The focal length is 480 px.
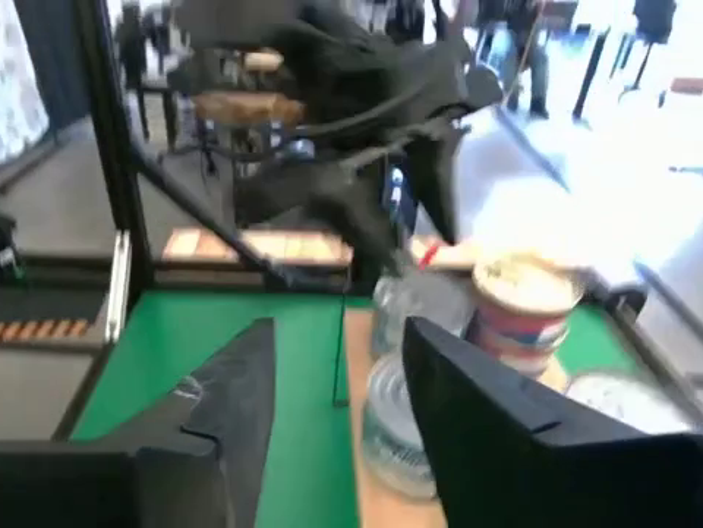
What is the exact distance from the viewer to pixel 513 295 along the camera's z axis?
40.0cm

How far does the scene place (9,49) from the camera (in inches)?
108.95

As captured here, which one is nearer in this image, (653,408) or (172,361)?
(653,408)

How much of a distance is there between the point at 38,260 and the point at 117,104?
1.232 ft

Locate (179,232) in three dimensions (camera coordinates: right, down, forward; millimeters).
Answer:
(-332, -61, 892)

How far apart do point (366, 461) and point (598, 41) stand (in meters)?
4.954

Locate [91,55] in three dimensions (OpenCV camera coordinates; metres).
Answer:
(-0.306, -0.246, 0.532)

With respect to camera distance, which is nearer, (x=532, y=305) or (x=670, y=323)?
(x=532, y=305)

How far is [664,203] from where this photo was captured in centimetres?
335.8

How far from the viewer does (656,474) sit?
0.044 m

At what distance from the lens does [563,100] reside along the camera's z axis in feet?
15.033

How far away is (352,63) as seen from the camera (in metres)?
0.257

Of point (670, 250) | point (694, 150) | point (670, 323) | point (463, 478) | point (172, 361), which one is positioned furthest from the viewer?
point (694, 150)

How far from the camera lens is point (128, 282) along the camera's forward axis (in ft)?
2.201

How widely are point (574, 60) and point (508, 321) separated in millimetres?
4801

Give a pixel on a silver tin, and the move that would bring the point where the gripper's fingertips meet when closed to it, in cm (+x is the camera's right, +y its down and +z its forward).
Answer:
(396, 418), offset (2.8, 8.3, 20.8)

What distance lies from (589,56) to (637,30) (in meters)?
0.394

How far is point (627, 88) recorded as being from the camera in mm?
4510
